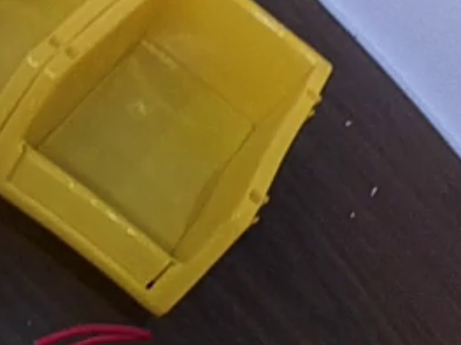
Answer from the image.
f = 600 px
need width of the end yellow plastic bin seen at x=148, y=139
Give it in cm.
12.1 cm.
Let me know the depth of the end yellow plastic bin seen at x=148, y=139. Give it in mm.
365 mm.
